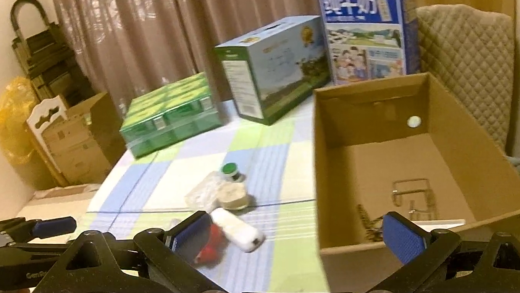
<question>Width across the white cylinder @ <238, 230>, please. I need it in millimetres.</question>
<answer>Edge to edge, the white cylinder @ <238, 230> spans 38 millimeters.</answer>
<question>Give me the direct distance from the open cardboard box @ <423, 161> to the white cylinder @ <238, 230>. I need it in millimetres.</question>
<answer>The straight-line distance between the open cardboard box @ <423, 161> and the white cylinder @ <238, 230> is 332 millimeters.</answer>
